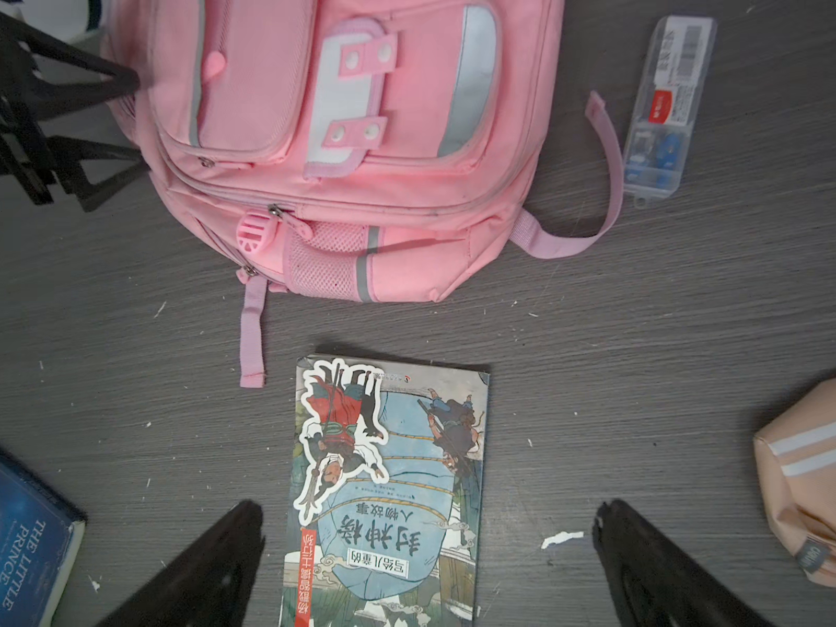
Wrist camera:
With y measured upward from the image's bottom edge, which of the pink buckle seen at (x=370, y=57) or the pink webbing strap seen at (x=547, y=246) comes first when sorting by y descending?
the pink buckle
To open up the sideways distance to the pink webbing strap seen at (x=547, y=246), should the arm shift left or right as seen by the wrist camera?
left
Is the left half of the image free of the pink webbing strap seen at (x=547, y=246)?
yes
